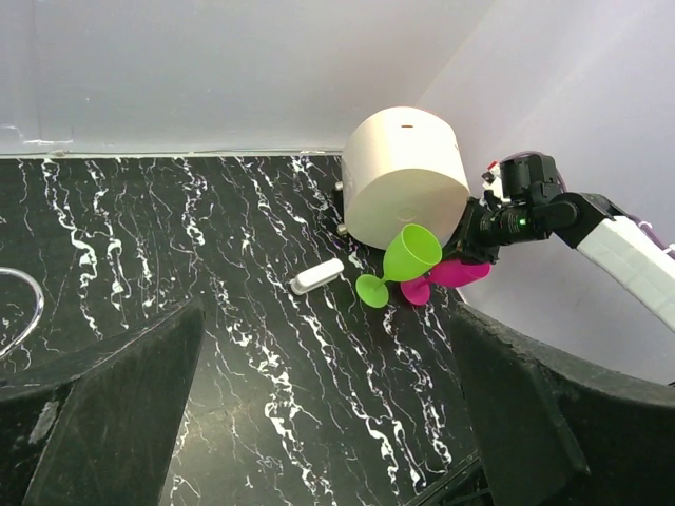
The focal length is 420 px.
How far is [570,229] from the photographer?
523 millimetres

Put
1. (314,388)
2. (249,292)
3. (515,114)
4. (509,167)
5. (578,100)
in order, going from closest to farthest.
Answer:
(509,167), (314,388), (249,292), (578,100), (515,114)

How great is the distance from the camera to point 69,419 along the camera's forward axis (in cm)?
7.4

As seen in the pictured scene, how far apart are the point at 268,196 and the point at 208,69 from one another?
0.832 feet

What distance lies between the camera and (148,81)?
0.66m

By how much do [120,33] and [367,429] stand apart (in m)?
0.69

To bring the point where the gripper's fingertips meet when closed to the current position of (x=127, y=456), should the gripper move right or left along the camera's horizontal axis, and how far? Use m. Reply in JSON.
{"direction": "left", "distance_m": 0.045}

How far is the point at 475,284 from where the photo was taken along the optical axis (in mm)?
970

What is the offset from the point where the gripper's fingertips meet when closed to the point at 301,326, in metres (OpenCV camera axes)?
(-0.047, 0.100, 0.549)

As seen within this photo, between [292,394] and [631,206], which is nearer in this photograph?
[292,394]

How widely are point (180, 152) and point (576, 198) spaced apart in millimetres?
668

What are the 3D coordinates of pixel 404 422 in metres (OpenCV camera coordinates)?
(0.125, 0.278, 0.689)

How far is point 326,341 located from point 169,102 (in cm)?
49.3

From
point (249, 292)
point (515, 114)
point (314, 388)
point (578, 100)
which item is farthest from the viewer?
point (515, 114)

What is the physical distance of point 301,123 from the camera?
91.3 centimetres

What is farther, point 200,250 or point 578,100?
point 578,100

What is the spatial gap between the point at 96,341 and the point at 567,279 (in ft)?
2.68

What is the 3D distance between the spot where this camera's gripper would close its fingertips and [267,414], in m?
0.49

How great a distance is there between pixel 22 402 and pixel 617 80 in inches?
34.34

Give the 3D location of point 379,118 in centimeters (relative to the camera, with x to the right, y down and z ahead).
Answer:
(9.3, -25.9, 77.8)

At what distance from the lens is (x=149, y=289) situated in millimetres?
611

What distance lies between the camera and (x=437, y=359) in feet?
2.62

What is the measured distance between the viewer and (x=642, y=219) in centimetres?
67.9

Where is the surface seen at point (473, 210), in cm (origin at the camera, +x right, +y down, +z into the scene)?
(22.9, -7.3, 66.0)

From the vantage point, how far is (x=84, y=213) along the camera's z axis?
2.067 feet

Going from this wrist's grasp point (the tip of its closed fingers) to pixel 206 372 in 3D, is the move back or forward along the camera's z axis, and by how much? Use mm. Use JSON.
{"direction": "forward", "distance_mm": 434}

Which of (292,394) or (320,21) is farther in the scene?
(320,21)
